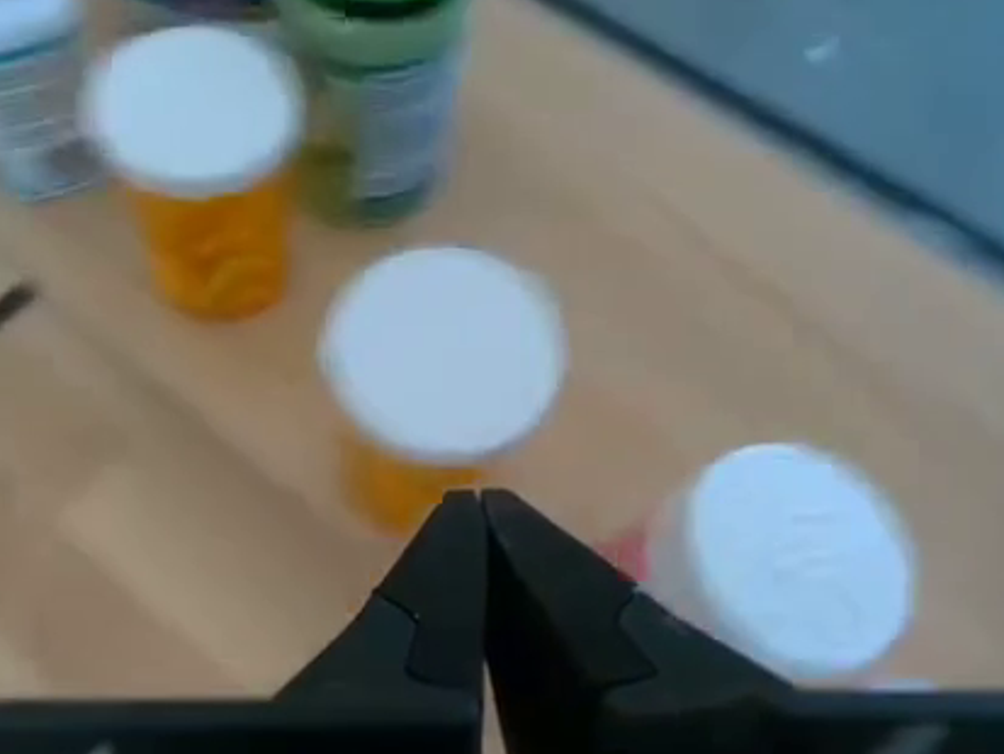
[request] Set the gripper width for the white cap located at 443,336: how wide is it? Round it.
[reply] 2 in
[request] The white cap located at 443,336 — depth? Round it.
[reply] 6 in
